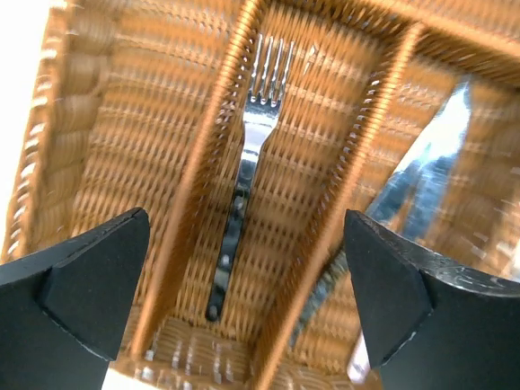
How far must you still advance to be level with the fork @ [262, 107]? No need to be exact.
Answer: 11 cm
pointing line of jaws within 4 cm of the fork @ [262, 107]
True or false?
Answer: true
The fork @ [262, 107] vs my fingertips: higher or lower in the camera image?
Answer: higher
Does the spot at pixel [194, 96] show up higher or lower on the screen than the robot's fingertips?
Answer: higher
